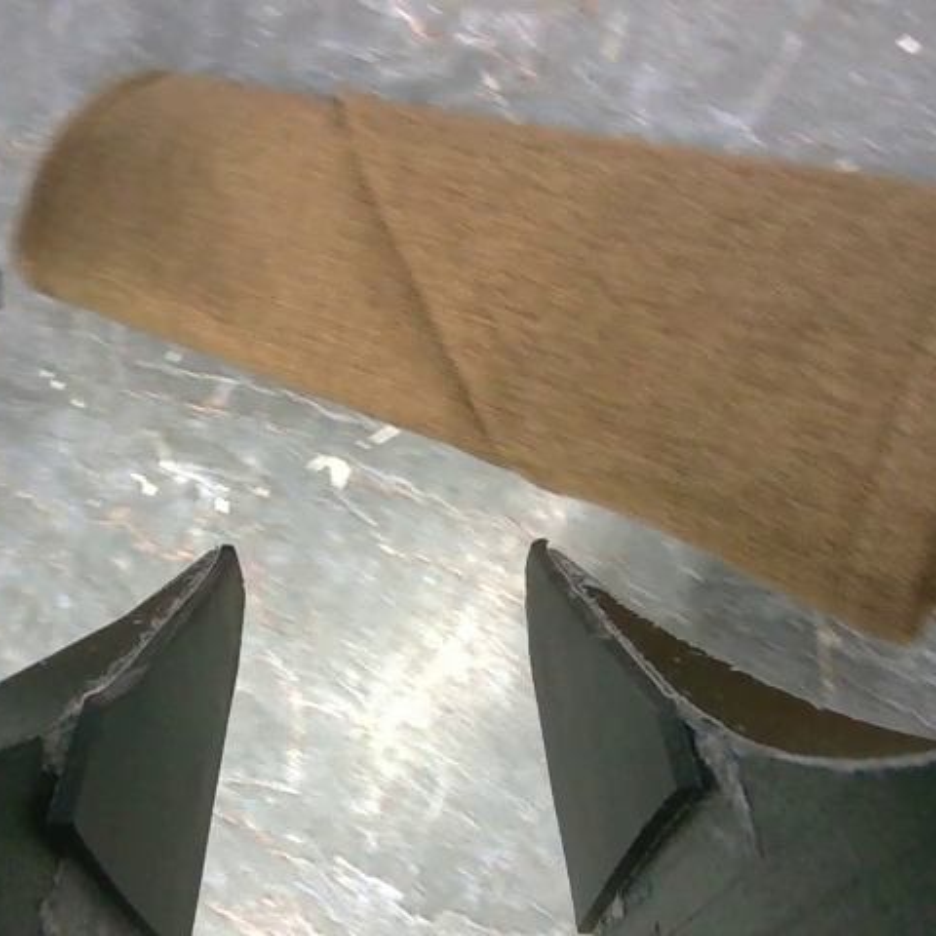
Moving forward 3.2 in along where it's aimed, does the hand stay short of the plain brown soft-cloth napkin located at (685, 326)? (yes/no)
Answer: no
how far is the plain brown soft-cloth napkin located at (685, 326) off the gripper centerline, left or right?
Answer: 2.3 in to the right
